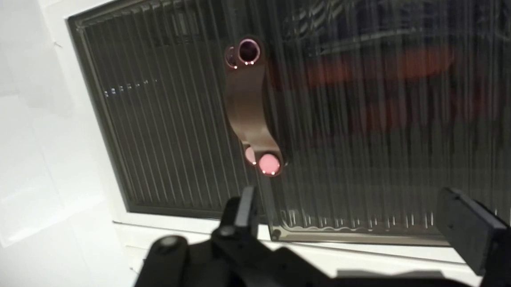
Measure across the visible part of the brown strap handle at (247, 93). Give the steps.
Real size ≈ 10.1 cm
Edge pixels: (238, 40), (260, 171)
Size in the image = √((260 - 238)² + (171 - 40)²) = 133 px
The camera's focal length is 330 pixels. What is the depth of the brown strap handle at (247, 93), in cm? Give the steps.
Distance = focal length × real size / size in the image = 330 × 10.1 / 133 = 25.1 cm
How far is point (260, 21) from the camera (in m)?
0.235
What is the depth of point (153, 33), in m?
0.274
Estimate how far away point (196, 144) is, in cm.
29.4
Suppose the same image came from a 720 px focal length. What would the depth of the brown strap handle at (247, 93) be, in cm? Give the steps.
Distance = focal length × real size / size in the image = 720 × 10.1 / 133 = 54.7 cm
